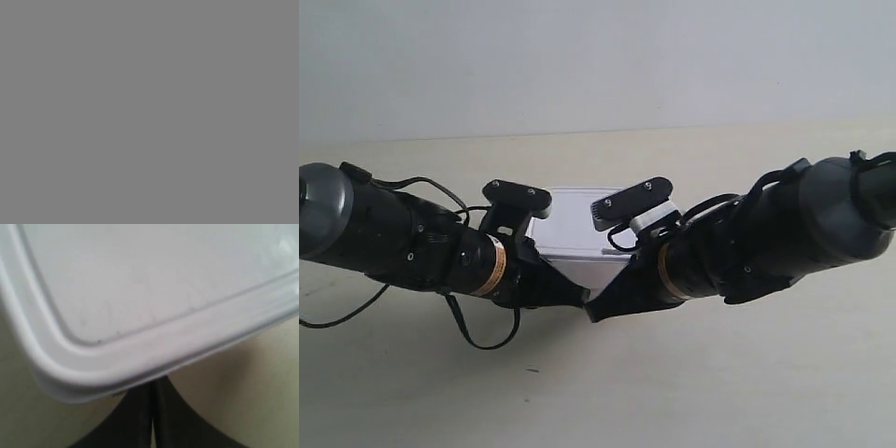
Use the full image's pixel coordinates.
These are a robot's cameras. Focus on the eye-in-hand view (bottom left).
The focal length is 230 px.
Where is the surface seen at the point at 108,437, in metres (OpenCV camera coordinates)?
(-0.011, 0.030, 0.062)

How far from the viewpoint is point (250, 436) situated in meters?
0.137

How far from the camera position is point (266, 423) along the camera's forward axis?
0.139 m

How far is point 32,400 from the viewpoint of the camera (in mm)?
126

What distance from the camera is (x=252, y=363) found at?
149mm

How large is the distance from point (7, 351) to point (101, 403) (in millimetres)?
60

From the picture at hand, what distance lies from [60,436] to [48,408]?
0.051ft

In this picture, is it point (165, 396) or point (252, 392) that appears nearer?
point (165, 396)

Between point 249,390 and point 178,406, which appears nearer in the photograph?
point 178,406

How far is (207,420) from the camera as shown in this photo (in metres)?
0.136

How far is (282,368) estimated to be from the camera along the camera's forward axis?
151 mm

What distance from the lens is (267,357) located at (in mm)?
151

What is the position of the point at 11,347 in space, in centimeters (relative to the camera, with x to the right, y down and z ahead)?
(-7.8, 1.2, 13.2)

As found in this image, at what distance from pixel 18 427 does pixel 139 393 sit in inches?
3.02

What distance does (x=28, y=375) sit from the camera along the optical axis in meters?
0.129

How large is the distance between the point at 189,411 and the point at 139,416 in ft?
0.056

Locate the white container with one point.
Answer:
(140, 294)

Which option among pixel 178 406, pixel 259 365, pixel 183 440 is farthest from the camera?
pixel 259 365
